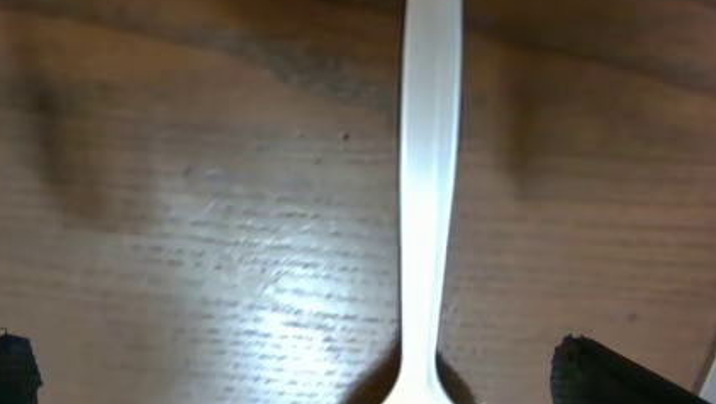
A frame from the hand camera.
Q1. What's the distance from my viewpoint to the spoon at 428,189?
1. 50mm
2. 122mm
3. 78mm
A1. 2

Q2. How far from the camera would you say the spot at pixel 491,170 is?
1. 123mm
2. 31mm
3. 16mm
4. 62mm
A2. 1

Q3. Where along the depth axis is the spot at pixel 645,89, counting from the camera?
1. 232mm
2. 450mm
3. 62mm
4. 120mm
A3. 4

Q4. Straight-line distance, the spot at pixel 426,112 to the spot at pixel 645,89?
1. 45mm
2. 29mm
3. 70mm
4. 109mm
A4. 1

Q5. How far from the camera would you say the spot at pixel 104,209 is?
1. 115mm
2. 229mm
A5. 1

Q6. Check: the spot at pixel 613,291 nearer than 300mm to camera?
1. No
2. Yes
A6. 2

